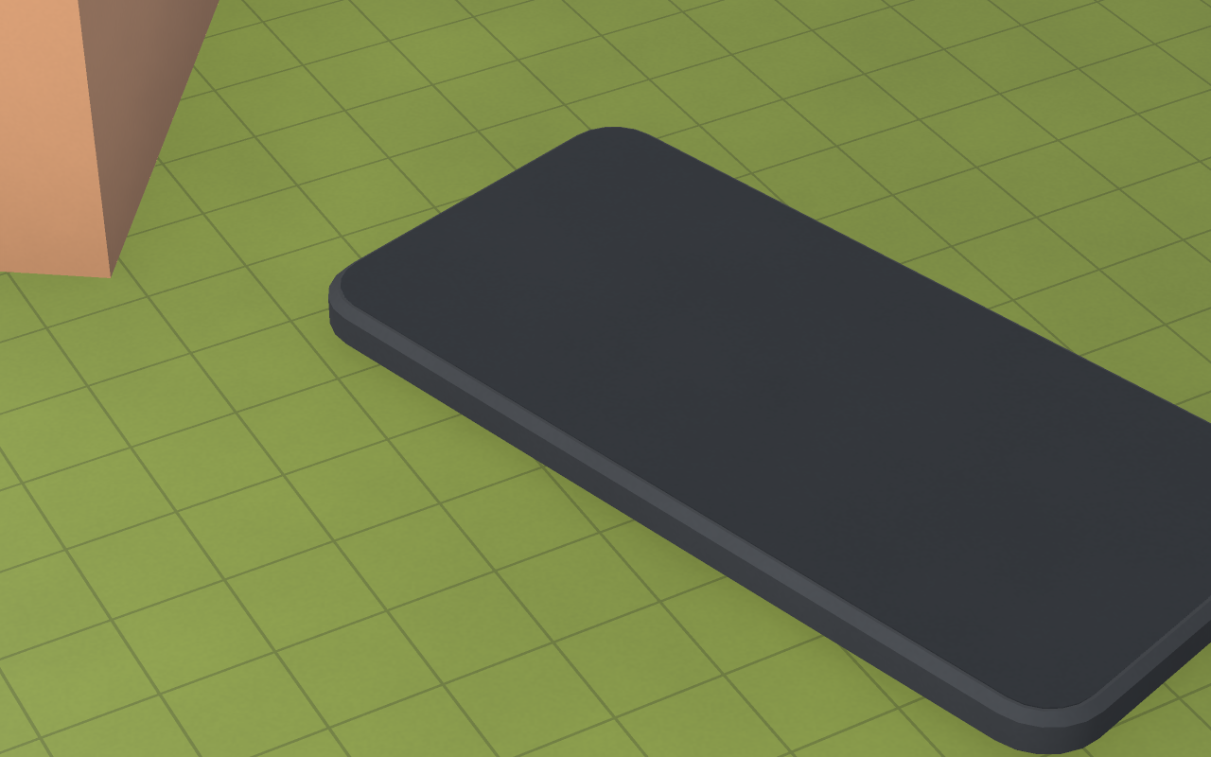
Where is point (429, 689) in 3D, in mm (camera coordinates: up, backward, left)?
(-43, -414, 24)

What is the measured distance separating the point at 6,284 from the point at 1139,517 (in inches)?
7.38

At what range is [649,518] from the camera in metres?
0.438

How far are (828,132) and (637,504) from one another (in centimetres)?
11.3

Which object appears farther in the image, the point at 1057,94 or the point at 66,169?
the point at 1057,94

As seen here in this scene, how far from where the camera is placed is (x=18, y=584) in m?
0.431

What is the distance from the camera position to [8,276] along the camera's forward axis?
1.611 feet

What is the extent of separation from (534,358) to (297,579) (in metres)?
0.054

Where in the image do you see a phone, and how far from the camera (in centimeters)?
(815,428), 44.7 centimeters

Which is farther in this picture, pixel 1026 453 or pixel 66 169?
pixel 66 169

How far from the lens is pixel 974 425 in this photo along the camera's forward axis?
448 millimetres

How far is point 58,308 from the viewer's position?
0.484 m

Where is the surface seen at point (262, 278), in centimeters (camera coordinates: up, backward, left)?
(1.6, -49.1, 5.6)

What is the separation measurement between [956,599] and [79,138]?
16.0 centimetres

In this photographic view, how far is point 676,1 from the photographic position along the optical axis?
0.562 metres

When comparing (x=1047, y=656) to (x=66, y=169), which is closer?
(x=1047, y=656)

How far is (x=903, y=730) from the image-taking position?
40.8cm

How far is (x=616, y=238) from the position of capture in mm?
486
